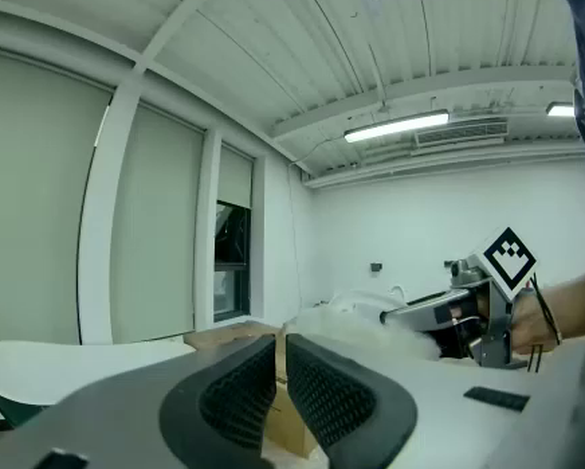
What is the true 3D distance from pixel (279, 211) to pixel (124, 297), in m? 2.02
How far away does pixel (244, 311) sit from the point where this was shot, in m? 2.41
Quick one: depth of pixel (279, 211), in m? 2.70
Find the real distance, not the image one, between pixel (235, 319) and pixel (140, 85). Use m. 2.47
